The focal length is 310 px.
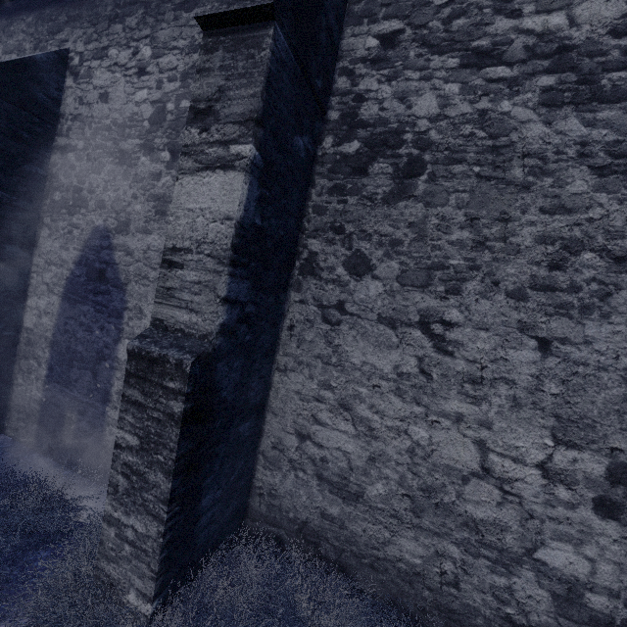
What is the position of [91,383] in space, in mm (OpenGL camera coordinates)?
(-2983, -942, -4215)

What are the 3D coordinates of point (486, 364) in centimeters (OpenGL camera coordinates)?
(145, -43, -262)

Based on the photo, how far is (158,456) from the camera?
7.25 ft

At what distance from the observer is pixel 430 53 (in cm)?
289

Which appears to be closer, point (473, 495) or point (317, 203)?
point (473, 495)

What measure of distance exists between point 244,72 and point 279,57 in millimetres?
302

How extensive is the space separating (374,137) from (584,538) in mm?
3744

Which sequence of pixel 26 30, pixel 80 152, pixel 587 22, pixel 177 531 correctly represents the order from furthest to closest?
1. pixel 26 30
2. pixel 80 152
3. pixel 587 22
4. pixel 177 531

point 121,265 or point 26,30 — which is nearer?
point 121,265

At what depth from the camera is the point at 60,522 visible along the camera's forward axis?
3230mm

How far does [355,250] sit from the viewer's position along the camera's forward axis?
10.0 ft

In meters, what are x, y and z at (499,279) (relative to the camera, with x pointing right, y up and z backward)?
(1.55, 0.28, -2.62)

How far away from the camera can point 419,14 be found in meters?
2.94

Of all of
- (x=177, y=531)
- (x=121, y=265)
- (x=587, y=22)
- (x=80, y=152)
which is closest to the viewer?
(x=177, y=531)

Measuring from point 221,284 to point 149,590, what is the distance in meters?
2.22

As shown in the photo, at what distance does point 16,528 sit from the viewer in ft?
9.95

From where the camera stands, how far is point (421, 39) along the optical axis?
292 centimetres

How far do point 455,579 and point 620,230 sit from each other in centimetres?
308

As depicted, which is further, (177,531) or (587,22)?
(587,22)

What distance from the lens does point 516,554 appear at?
8.18ft

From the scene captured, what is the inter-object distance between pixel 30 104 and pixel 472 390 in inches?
260

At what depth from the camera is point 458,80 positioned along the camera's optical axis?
2795mm

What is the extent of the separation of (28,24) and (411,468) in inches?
333
